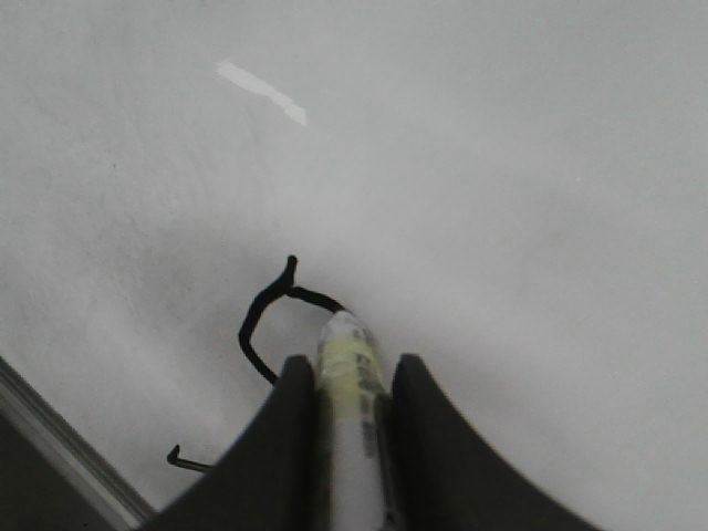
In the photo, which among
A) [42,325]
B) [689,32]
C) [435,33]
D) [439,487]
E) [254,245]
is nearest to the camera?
[439,487]

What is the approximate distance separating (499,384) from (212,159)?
0.394ft

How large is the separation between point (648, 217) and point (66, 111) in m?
0.206

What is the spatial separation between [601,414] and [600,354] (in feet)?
0.058

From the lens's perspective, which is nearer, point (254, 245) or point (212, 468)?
point (212, 468)

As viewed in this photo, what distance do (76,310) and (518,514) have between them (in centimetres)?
20.8

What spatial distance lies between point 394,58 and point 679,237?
93 mm

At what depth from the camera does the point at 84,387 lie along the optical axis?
0.228 meters

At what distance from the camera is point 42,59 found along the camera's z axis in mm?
213

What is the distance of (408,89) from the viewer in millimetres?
162

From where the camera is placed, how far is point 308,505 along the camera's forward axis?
8.1 cm

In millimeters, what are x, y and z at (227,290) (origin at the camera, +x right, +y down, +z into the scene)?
(-47, 13, 193)

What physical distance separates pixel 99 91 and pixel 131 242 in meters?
0.057

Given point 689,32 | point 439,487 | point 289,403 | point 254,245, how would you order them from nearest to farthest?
1. point 439,487
2. point 289,403
3. point 689,32
4. point 254,245

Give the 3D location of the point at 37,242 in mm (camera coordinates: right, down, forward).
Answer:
(-133, -4, 227)

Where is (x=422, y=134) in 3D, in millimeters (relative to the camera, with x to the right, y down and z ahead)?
(19, -36, 162)

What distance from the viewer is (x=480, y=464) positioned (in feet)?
0.248

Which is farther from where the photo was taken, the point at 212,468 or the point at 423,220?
the point at 423,220

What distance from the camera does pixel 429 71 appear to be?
15.9cm

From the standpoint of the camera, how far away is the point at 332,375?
3.81 inches

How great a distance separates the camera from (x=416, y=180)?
0.164m

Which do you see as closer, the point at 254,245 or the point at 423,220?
the point at 423,220

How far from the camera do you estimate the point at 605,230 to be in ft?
0.487
